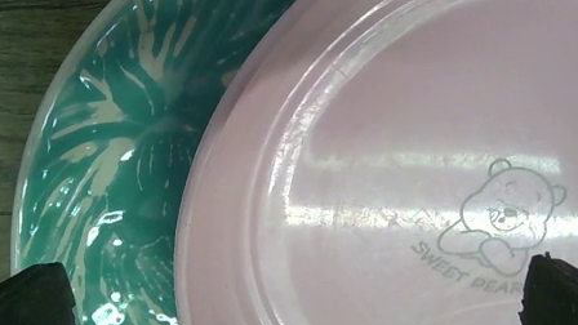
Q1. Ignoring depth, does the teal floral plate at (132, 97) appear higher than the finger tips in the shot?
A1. yes

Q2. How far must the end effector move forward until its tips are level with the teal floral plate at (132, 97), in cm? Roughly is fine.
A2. roughly 4 cm

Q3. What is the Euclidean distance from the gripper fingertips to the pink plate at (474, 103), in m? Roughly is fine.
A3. roughly 0.08 m

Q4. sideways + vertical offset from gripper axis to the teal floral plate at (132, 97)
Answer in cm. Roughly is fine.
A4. left: 4 cm / up: 2 cm

